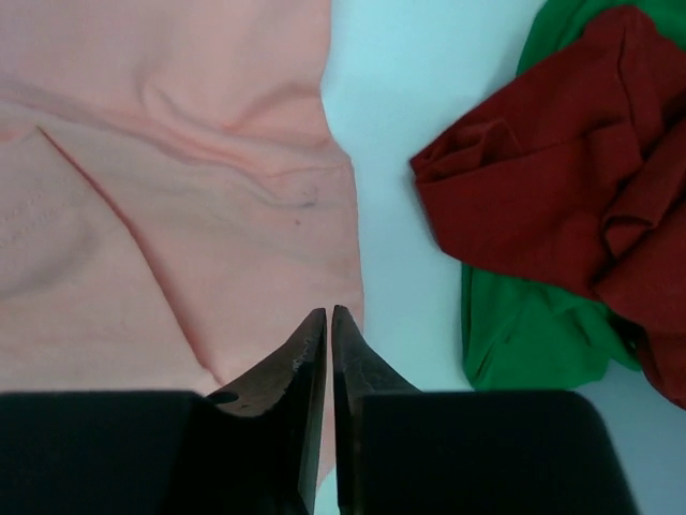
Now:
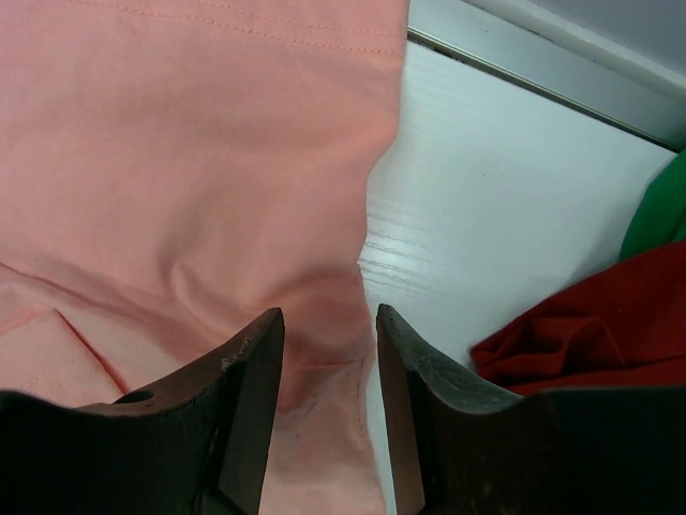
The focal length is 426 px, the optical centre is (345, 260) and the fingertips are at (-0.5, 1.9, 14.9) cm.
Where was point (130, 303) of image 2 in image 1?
[109, 122]
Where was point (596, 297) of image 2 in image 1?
[502, 106]
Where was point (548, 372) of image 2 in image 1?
[470, 167]
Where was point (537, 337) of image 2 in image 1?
[460, 142]
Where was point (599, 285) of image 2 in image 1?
[504, 96]
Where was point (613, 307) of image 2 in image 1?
[514, 111]
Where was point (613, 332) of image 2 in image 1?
[514, 130]
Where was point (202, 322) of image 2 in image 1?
[184, 138]
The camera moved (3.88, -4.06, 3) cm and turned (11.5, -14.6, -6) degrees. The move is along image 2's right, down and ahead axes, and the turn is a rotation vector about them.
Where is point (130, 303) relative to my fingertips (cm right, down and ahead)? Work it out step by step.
Same point in image 1: (109, 122)
Lens distortion: small
With the camera's turn undone = (109, 122) rotated by (-11.5, 14.6, 6) degrees = (252, 205)
Disparity in x = 252 - 130 = 122 px
Pixels from centre = 252 - 345 = -93 px
Depth = (focal length × move right - pixels from centre × move ahead) / disparity = (426 × 3.88 - (-93) × 3) / 122 = (1652.88 - (-279)) / 122 = 1931.88 / 122 = 15.8 cm
Right of the camera = (x - centre x) × depth / focal length = (130 - 345) × 15.8 / 426 = -8.0 cm
Down from the camera = (y - centre y) × depth / focal length = (303 - 260) × 15.8 / 426 = 1.6 cm
From the fingertips = (right, down, depth) - fingertips = (-8.0, 1.6, 15.8) - (-0.5, 1.9, 14.9) = (-7.5, -0.3, 0.9) cm
Between the fingers? no
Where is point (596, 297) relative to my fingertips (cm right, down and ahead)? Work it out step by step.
Same point in image 1: (502, 106)
Lens distortion: small
With the camera's turn undone = (502, 106) rotated by (-11.5, 14.6, 6) degrees = (642, 207)
Disparity in y = 207 - 297 = -90 px
Pixels from centre = 207 - 260 = -53 px
Depth = (focal length × move down - pixels from centre × move ahead) / disparity = (426 × (-4.06) - (-53) × 3) / (-90) = (-1729.56 - (-159)) / (-90) = -1570.56 / (-90) = 17.5 cm
Right of the camera = (x - centre x) × depth / focal length = (596 - 345) × 17.5 / 426 = 10.3 cm
Down from the camera = (y - centre y) × depth / focal length = (297 - 260) × 17.5 / 426 = 1.5 cm
From the fingertips = (right, down, depth) - fingertips = (10.3, 1.5, 17.5) - (-0.5, 1.9, 14.9) = (10.8, -0.4, 2.6) cm
Between the fingers? no
